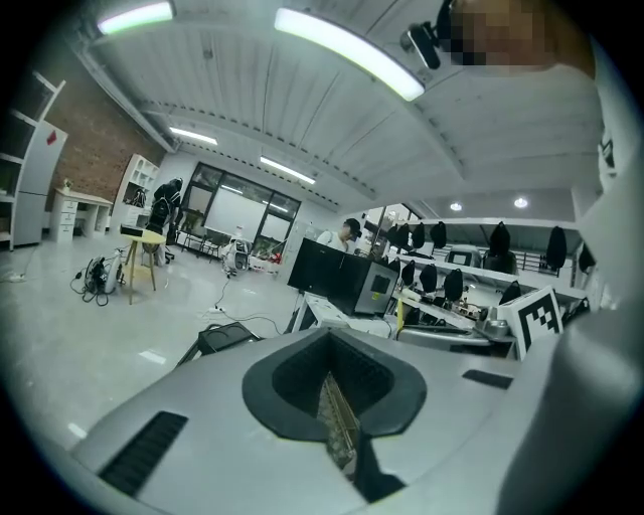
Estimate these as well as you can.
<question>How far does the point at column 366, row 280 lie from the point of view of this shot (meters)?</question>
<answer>1.125 m</answer>
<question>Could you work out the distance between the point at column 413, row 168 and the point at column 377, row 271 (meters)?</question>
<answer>1.974 m</answer>
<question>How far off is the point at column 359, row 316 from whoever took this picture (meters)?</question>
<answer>1.235 m</answer>
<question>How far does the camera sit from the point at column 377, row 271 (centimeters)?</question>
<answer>116.4 cm</answer>
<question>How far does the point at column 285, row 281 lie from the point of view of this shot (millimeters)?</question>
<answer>4190 mm</answer>
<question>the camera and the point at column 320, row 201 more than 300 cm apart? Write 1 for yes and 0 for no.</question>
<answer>1</answer>
